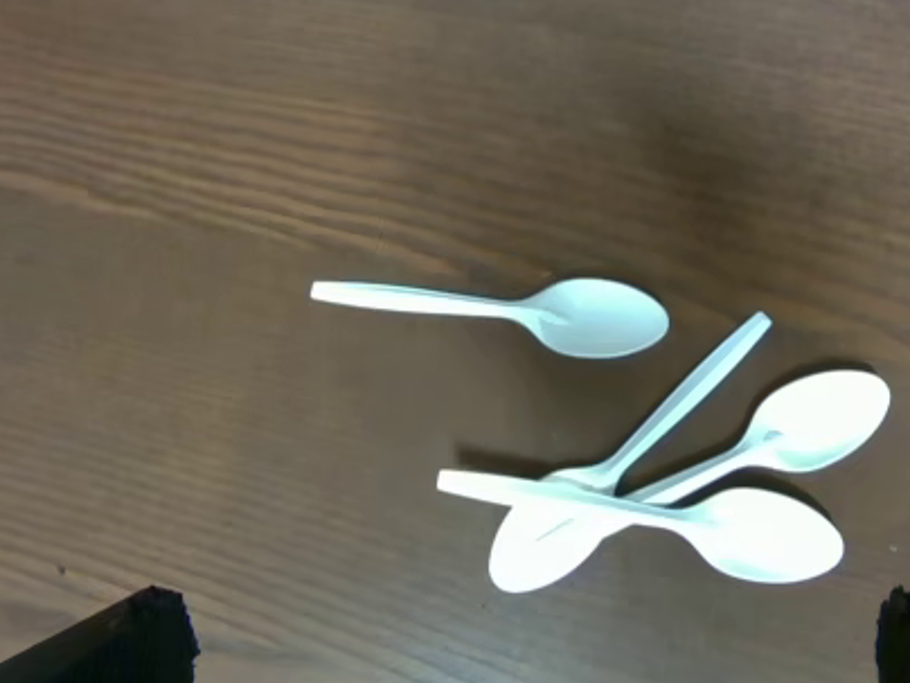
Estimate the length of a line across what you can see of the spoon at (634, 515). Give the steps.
Actual span ≈ 17.5 cm
Endpoints: (437, 482), (843, 550)
Span in pixels = sqrt((843 - 437)^2 + (550 - 482)^2) = 412 px
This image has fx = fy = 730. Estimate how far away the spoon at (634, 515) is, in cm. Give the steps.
Depth = focal length * actual span / span in pixels = 730 * 17.5 / 412 = 31.0 cm
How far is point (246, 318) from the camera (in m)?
0.352
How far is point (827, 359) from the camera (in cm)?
32.9
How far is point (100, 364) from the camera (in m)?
0.351
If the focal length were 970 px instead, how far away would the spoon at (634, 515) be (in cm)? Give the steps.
Depth = focal length * actual span / span in pixels = 970 * 17.5 / 412 = 41.2 cm
